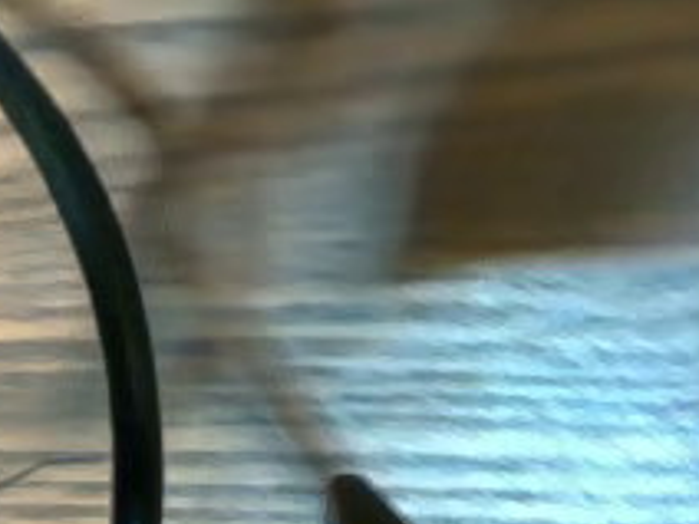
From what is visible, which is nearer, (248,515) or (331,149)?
(331,149)

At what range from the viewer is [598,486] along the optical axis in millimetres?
123

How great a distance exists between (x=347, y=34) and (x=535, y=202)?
0.03 metres

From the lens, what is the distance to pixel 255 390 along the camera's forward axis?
0.13 meters

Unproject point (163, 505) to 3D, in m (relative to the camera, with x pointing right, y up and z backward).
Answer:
(-0.023, -0.030, -0.135)

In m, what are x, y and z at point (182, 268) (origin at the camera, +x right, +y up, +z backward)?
(-0.019, -0.001, -0.120)

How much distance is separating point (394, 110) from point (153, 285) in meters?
0.04

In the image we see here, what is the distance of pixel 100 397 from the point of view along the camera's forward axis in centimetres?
13.1

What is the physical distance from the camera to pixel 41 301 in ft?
0.41

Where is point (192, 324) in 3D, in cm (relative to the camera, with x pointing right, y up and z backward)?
(-1.8, -0.7, -12.3)

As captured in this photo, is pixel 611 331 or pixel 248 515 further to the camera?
pixel 248 515

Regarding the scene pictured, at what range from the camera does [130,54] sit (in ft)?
0.36

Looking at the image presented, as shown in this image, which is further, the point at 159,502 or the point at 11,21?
the point at 159,502

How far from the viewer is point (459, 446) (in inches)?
4.90

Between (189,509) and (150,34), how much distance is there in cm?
6.1

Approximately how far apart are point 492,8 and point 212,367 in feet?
0.17

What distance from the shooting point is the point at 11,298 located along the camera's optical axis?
12.7 centimetres

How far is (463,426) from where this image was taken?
12.3 centimetres

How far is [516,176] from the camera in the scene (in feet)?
0.35

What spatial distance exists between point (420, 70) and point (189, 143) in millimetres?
26
